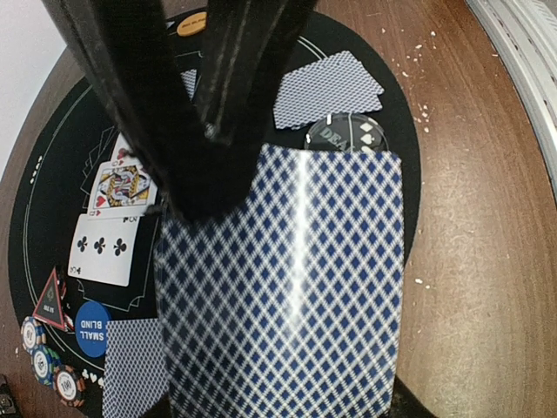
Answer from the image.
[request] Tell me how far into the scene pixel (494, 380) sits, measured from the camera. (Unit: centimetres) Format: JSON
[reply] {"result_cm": 13.7}
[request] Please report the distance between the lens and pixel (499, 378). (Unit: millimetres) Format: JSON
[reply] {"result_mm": 136}
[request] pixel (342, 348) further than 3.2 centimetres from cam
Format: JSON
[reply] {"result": true}
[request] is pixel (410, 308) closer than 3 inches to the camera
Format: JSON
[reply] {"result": false}
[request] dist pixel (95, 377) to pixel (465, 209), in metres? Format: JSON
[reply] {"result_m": 0.319}
